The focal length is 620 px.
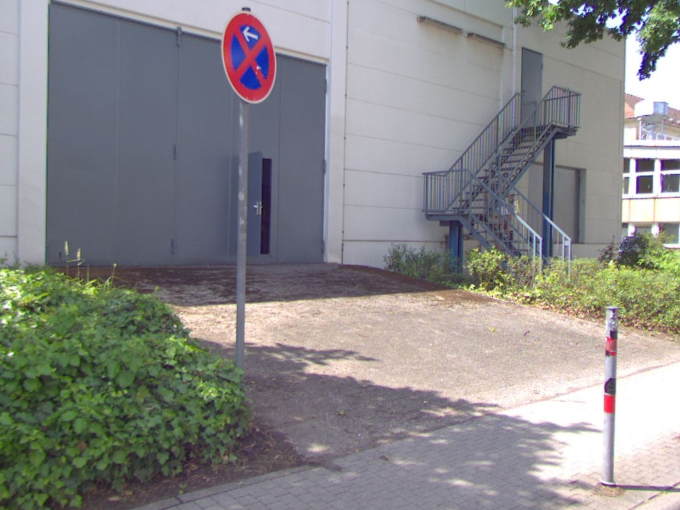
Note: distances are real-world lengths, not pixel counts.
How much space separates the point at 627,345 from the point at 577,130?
13.2m

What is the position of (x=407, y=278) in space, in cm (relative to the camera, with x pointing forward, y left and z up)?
(1139, -120, -41)

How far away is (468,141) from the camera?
16.5 m

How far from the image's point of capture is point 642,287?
9202 millimetres

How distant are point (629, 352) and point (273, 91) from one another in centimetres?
547

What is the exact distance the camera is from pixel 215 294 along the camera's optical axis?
828 centimetres

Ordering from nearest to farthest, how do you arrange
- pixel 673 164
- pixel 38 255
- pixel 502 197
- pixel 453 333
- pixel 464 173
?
1. pixel 453 333
2. pixel 38 255
3. pixel 502 197
4. pixel 464 173
5. pixel 673 164

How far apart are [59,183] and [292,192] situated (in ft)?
15.5

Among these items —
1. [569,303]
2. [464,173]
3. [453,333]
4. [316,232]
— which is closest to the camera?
[453,333]

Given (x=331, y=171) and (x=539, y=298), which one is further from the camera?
(x=331, y=171)

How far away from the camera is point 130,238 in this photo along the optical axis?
10.5 meters

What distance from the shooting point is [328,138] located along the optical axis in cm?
1332

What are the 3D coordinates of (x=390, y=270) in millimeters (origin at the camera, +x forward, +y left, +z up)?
(11966, -938, -295)

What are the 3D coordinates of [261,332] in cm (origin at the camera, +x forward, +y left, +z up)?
(669, 85, -80)

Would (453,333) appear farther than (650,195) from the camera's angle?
No

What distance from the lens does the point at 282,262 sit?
41.0 feet

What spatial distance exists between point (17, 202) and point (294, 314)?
16.1 feet

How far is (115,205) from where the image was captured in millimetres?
10306

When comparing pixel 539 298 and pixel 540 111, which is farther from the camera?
pixel 540 111

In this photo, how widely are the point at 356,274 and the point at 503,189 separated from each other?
523 centimetres

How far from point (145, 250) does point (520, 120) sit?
446 inches

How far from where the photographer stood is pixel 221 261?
462 inches

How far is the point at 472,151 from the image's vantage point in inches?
650
